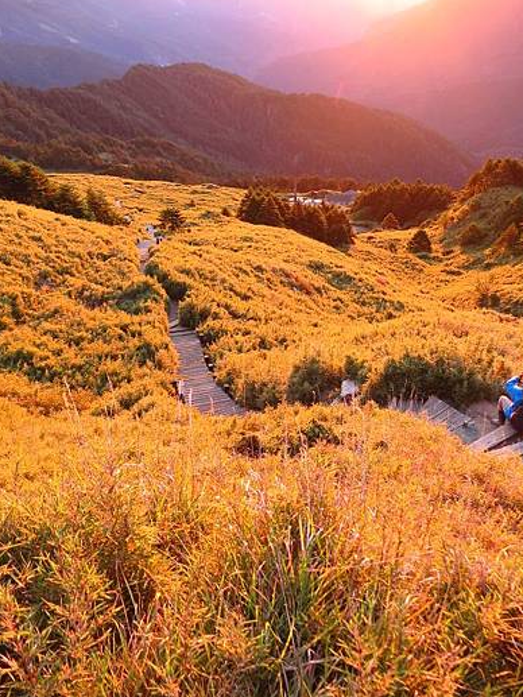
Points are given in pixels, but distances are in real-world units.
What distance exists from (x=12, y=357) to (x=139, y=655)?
42.1ft

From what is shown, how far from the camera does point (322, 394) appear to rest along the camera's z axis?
12.2 metres

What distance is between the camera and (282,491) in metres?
3.22

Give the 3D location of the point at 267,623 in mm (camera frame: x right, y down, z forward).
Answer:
(29, 1261, 2180)

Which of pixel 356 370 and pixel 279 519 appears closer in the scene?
pixel 279 519

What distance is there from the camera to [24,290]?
17.2 m

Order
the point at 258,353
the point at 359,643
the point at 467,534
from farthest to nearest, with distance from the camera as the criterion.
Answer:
the point at 258,353
the point at 467,534
the point at 359,643

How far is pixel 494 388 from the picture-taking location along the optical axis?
35.7 feet

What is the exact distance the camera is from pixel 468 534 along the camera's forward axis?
3.78 m

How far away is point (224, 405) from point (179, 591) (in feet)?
33.4

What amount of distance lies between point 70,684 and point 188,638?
1.69ft

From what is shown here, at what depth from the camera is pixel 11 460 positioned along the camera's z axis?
7689 millimetres

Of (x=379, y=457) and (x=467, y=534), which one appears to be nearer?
(x=467, y=534)

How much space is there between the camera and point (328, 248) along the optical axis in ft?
141

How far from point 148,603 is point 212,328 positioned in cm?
1498

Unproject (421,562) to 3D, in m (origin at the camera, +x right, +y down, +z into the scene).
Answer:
(0.93, 1.24, 2.73)

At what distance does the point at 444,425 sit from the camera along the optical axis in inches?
341

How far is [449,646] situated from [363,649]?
65 cm

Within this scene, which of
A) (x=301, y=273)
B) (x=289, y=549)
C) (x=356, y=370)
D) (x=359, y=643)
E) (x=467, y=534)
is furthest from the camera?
(x=301, y=273)

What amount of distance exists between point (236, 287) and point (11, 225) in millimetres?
10676

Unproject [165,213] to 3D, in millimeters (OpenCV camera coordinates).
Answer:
(-7851, -11024, 39318)

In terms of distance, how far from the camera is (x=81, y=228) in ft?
88.4

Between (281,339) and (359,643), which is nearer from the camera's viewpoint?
(359,643)
